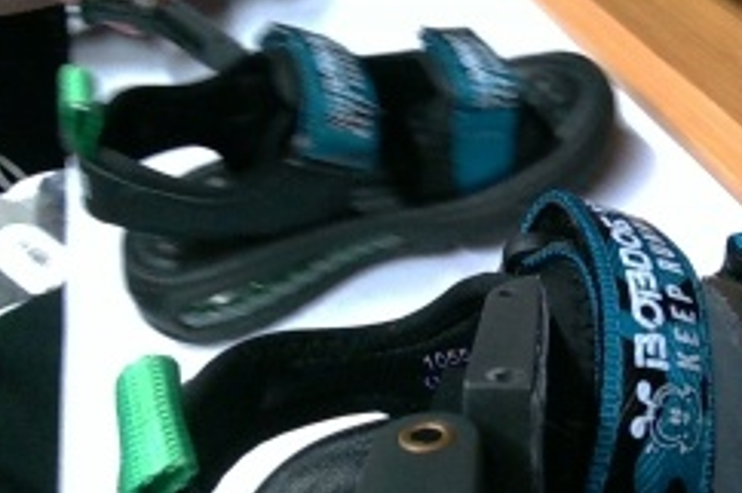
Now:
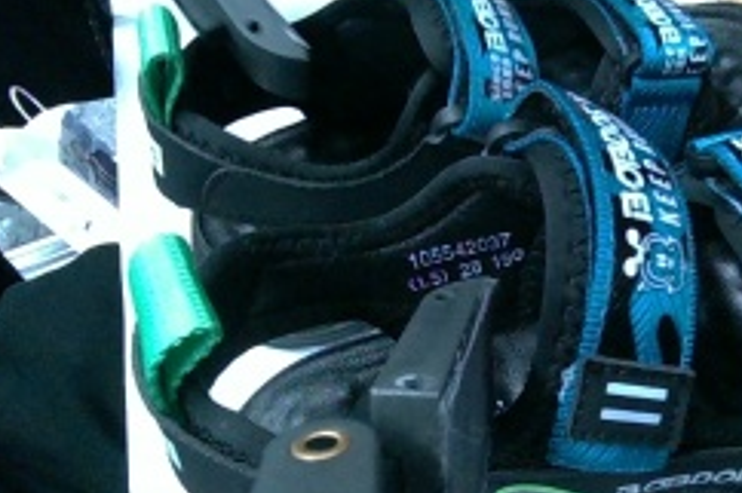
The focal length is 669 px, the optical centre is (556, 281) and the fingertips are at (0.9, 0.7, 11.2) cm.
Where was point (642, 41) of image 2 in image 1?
[472, 84]
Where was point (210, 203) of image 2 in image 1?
[126, 218]
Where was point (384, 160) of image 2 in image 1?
[255, 179]
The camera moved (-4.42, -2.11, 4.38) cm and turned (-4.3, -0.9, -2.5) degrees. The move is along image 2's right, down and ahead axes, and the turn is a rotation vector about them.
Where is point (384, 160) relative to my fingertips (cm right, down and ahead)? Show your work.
Match in image 1: (255, 179)
Lens distortion: small
Without the rotation = (255, 179) rotated by (4.3, 0.9, 2.5) degrees = (269, 115)
Shift in x = 269 - 384 = -115 px
Pixels from centre = 269 - 556 = -287 px
Depth = (focal length * move right - pixels from centre * move ahead) / shift = (669 * (-4.42) - (-287) * 4.38) / (-115) = (-2956.98 - (-1257.06)) / (-115) = -1699.92 / (-115) = 14.8 cm
Right of the camera = (x - centre x) * depth / focal length = (384 - 556) * 14.8 / 669 = -3.8 cm
Down from the camera = (y - centre y) * depth / focal length = (160 - 281) * 14.8 / 669 = -2.7 cm
From the fingertips = (right, down, depth) - fingertips = (-3.8, -2.7, 14.8) - (0.9, 0.7, 11.2) = (-4.7, -3.4, 3.6) cm
Is that point where the fingertips would close? no
